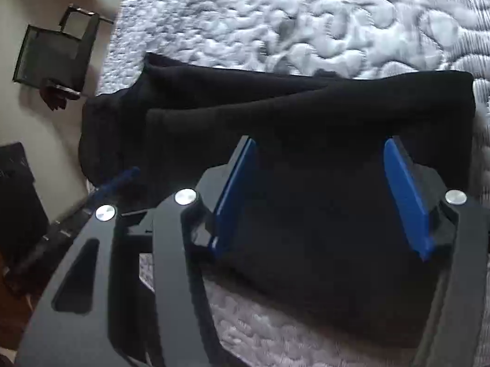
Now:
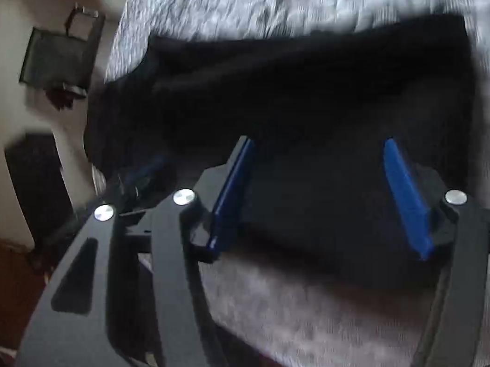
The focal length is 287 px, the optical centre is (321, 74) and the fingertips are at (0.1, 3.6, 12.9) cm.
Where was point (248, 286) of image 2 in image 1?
[249, 318]
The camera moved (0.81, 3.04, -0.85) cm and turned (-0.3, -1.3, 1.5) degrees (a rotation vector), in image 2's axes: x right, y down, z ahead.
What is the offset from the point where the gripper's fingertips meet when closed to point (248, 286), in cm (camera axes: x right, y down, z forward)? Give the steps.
Same point in image 1: (249, 318)
Lens distortion: too large to triangulate
Depth by eye ≈ 18.0 cm
Right of the camera ≈ -5.9 cm
Down from the camera ≈ 17.2 cm
From the fingertips = (right, down, depth) - fingertips = (-5.9, 17.2, 18.0) - (0.1, 3.6, 12.9) = (-6.0, 13.6, 5.1) cm
Between the fingers? no
